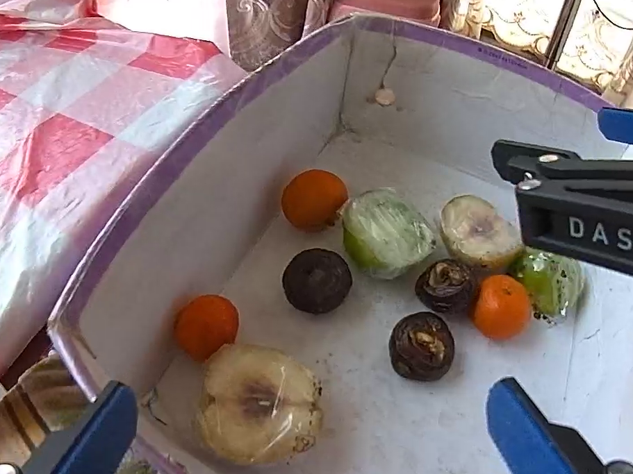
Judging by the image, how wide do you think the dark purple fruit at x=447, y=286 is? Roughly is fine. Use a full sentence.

The dark purple fruit at x=447, y=286 has a width of 4 centimeters.

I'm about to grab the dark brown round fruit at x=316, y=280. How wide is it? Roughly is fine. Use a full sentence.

To grasp the dark brown round fruit at x=316, y=280, the gripper must open about 4 centimeters.

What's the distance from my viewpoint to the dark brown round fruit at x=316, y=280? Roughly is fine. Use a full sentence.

Relative to the camera, the dark brown round fruit at x=316, y=280 sits at a depth of 25 centimeters.

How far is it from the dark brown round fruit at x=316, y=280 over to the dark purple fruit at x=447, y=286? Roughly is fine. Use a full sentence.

The Euclidean distance from the dark brown round fruit at x=316, y=280 to the dark purple fruit at x=447, y=286 measures 8 centimeters.

